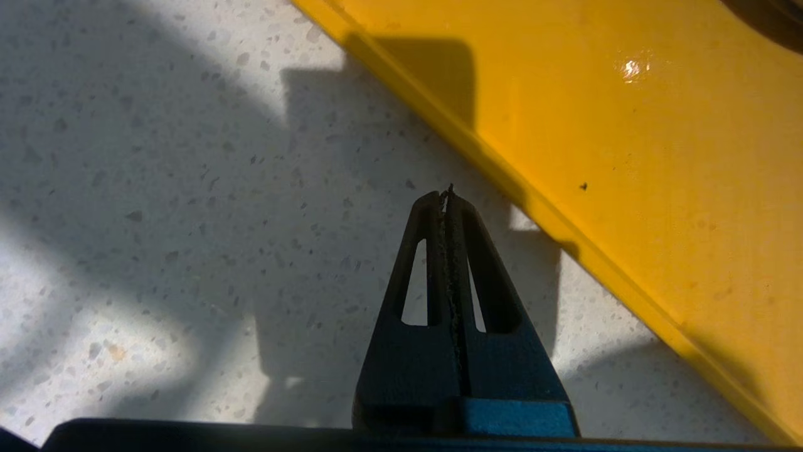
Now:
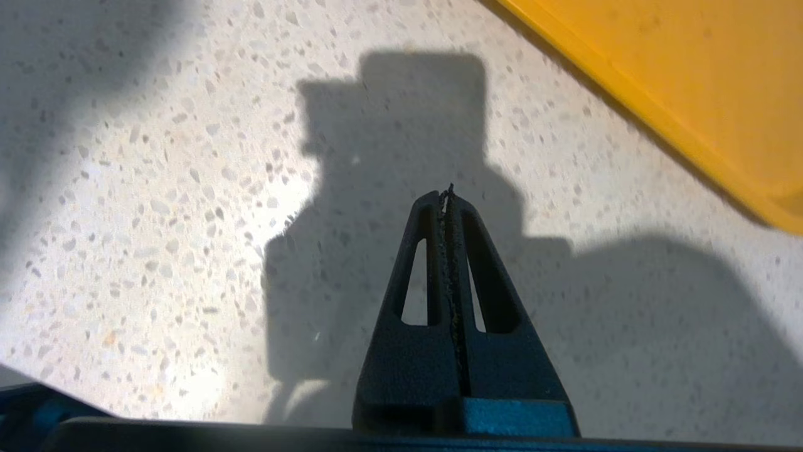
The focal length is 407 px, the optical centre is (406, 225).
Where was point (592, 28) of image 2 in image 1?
[715, 248]
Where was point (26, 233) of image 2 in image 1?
[205, 404]
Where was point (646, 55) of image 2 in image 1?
[756, 272]
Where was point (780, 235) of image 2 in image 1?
out of view
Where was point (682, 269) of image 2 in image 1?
out of view
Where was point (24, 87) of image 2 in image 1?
[228, 280]
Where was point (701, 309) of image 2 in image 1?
out of view
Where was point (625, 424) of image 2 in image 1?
out of view
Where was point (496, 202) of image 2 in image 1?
[613, 393]
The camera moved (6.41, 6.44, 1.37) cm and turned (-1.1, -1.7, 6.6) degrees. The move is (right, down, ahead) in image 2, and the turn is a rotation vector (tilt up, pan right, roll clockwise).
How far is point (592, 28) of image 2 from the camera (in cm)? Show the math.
Same point in image 1: (715, 248)
Lens distortion: small
With the camera's turn undone = (715, 248) rotated by (1.1, 1.7, -6.6) degrees = (735, 203)
Shift in y = 203 - 28 = 175 px
Pixels from centre = 203 - 225 = -22 px
Depth = (focal length × move down - pixels from centre × move ahead) / shift = (407 × 6.44 - (-22) × 1.37) / 175 = (2621.08 - (-30.14)) / 175 = 2651.22 / 175 = 15.1 cm
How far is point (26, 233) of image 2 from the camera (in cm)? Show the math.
Same point in image 1: (205, 404)
Lens distortion: small
With the camera's turn undone = (205, 404) rotated by (1.1, 1.7, -6.6) degrees = (242, 413)
Shift in x = 242 - 26 = 216 px
Pixels from centre = 242 - 406 = -164 px
Depth = (focal length × move right - pixels from centre × move ahead) / shift = (407 × 6.41 - (-164) × 1.37) / 216 = (2608.87 - (-224.68)) / 216 = 2833.55 / 216 = 13.1 cm
